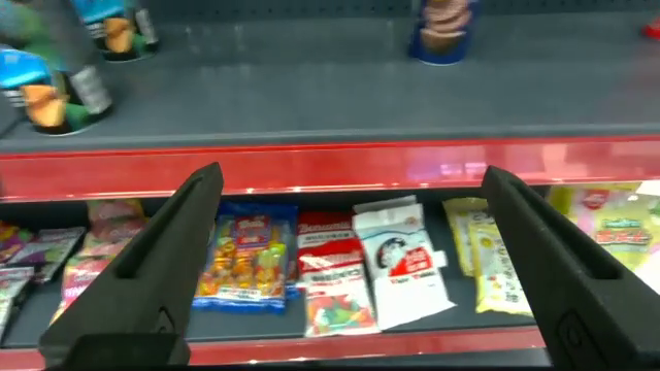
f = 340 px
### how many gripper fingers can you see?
Two gripper fingers are visible.

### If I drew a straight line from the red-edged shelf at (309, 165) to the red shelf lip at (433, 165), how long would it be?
10.3 cm or so.

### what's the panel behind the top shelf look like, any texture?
It's dark with rows of small holes, like pegboard.

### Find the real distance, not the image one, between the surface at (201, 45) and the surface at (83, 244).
Close to 54.1 cm.

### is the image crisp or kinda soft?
Somewhat soft and blurry.

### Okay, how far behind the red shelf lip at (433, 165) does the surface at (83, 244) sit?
Roughly 42.4 cm.

